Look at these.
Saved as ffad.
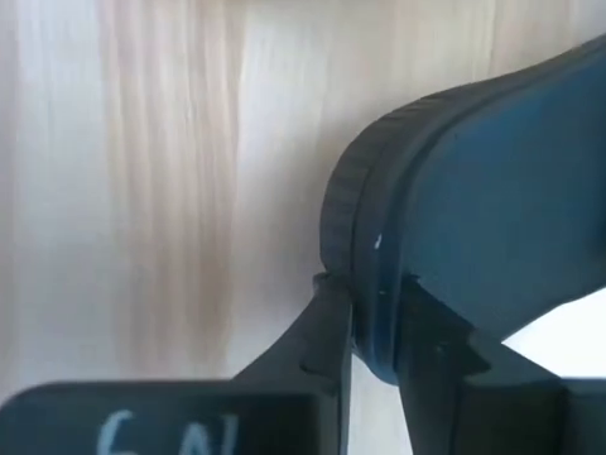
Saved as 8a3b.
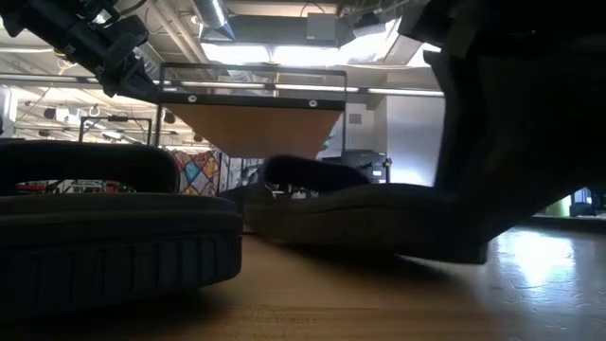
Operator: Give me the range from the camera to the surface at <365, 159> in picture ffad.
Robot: 4.0 inches.
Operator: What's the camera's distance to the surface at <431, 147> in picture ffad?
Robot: 3.8 inches.
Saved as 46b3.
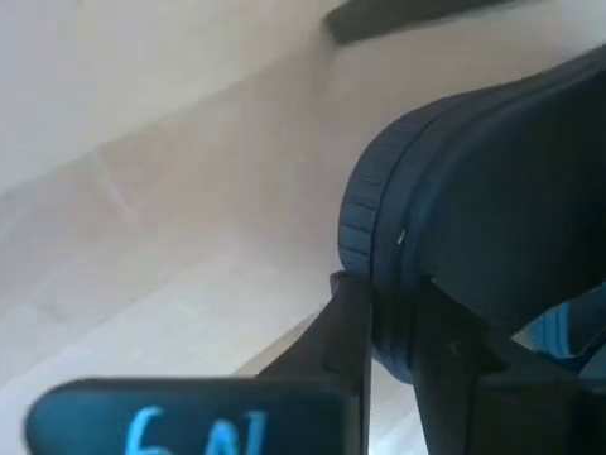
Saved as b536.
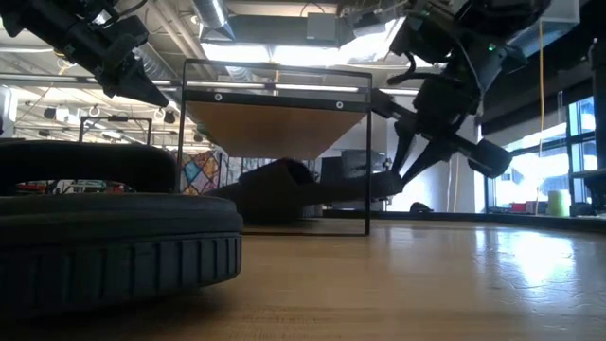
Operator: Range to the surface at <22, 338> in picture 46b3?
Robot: 5.1 inches.
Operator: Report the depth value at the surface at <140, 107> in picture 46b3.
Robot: 4.9 inches.
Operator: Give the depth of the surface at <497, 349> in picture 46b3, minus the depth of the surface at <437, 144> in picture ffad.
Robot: -1.3 inches.
